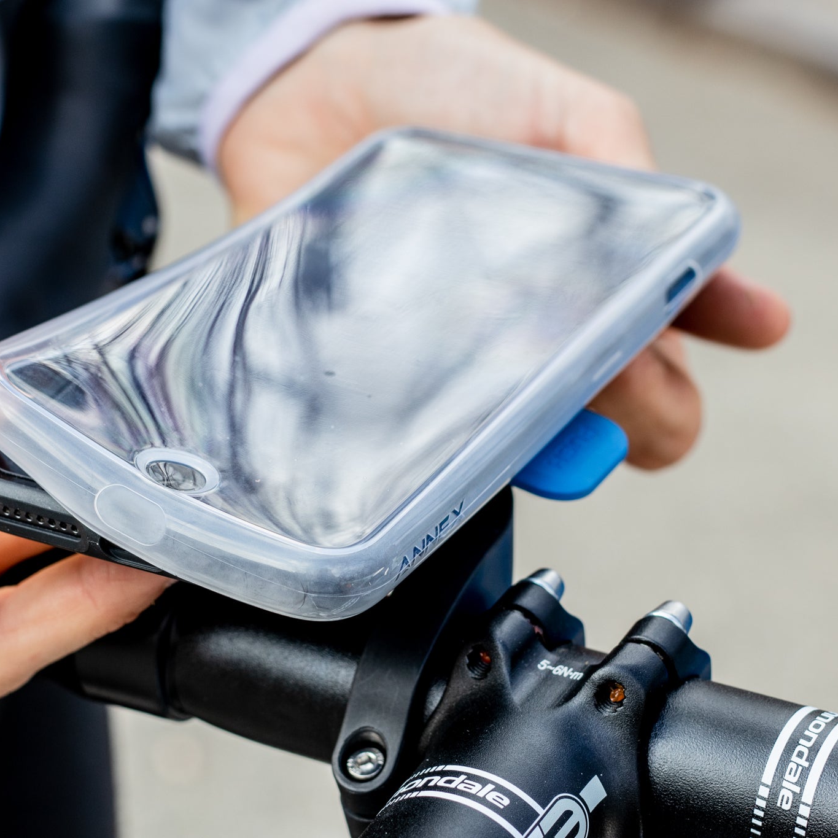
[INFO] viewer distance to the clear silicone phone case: 32.5 cm
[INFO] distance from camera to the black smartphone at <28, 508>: 29.3 cm
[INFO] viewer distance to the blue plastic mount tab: 33.0 cm
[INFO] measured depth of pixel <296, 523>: 28.6 cm
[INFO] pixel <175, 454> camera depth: 29.5 cm
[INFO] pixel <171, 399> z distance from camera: 30.8 cm
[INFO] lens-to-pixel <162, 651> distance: 32.4 cm
